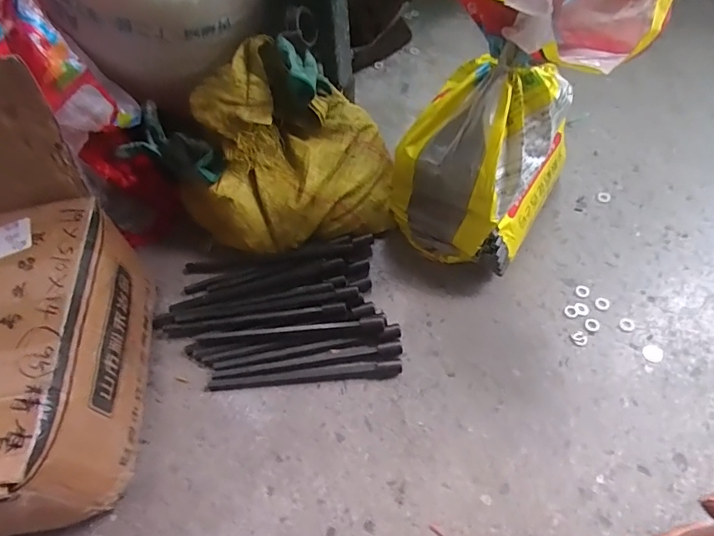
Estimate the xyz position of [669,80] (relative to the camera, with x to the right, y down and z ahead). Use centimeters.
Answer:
(53.2, -31.9, 83.1)

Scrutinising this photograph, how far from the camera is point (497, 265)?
1.965 feet

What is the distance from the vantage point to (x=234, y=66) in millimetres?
607

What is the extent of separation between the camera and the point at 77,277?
461 millimetres

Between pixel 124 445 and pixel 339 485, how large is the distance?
227mm

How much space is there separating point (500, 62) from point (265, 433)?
1.619 ft

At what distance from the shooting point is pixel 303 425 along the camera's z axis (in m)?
0.554

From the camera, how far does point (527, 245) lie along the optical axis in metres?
0.665

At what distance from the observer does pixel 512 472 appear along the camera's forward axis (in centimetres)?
51.5

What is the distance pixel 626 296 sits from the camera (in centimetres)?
61.6

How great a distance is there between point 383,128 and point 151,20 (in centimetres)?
38.7

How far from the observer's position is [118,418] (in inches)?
18.58

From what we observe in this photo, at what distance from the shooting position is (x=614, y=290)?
2.042 ft

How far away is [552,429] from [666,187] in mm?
414

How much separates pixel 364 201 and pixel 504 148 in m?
0.196

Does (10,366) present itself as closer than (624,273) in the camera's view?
Yes

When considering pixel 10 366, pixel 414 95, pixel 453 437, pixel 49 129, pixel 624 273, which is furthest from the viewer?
pixel 414 95

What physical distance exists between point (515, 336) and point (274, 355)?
0.299 meters

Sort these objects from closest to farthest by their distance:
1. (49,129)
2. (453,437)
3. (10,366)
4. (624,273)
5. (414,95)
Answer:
(10,366) → (49,129) → (453,437) → (624,273) → (414,95)

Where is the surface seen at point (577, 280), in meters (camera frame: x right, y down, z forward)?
(0.288, 0.016, 0.635)

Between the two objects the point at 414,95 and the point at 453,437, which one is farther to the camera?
the point at 414,95

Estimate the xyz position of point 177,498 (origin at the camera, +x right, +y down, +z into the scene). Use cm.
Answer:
(-19.8, 25.4, 52.3)

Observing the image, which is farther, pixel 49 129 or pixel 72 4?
pixel 72 4
